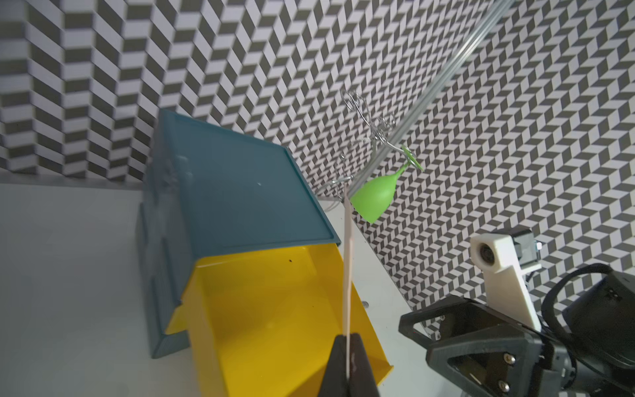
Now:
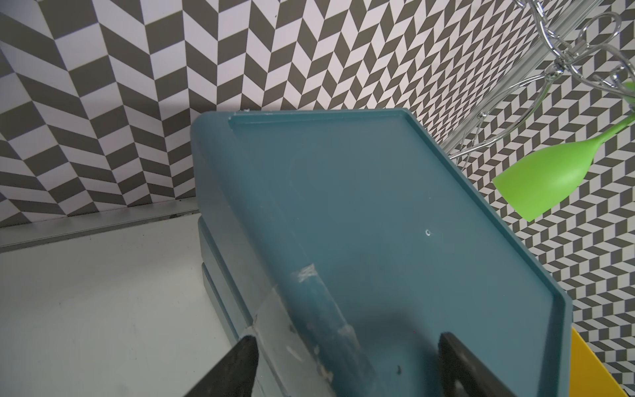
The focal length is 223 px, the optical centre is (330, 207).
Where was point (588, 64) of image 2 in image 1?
[421, 143]
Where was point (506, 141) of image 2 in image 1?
hidden
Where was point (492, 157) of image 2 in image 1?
hidden
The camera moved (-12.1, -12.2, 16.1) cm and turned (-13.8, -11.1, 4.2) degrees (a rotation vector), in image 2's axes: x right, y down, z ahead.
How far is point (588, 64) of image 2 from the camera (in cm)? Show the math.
Same point in image 1: (421, 143)
Lens distortion: small, but non-square pixels can throw off triangulation
Depth by eye ≈ 49.0 cm
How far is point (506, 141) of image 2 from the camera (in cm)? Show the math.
Same point in image 1: hidden, so can't triangulate
Depth by eye ≈ 62.9 cm
